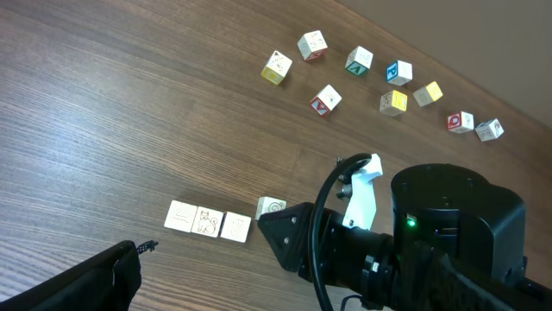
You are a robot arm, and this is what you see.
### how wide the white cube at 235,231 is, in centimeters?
3.0

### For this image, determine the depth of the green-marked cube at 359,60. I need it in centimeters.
44.4

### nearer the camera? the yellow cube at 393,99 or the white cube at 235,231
white cube

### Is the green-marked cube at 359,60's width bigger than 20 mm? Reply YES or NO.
YES.

